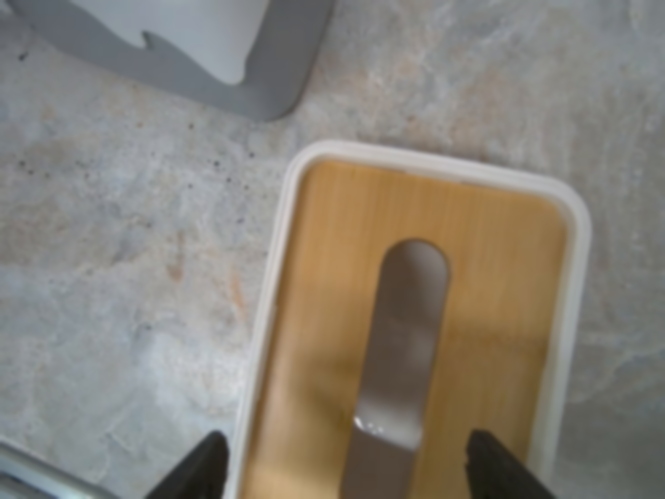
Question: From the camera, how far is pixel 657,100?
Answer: Approximately 17.1 cm

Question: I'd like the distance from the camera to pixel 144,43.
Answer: Approximately 14.7 cm

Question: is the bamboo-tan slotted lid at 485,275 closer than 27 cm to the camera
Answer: Yep

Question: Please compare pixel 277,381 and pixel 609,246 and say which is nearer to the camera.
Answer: Pixel 277,381

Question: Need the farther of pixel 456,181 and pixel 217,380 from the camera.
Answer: Pixel 217,380

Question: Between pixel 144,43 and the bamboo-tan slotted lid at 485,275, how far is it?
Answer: Approximately 17.9 cm

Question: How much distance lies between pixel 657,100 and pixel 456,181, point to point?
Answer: Approximately 15.1 cm

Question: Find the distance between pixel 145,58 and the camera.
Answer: Approximately 16.8 cm

